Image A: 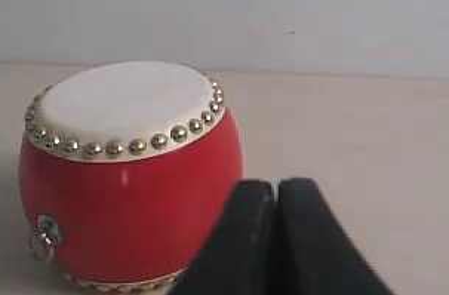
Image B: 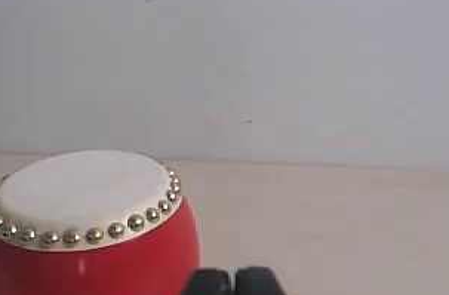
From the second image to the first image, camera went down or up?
Down
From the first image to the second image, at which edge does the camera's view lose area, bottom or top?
Bottom
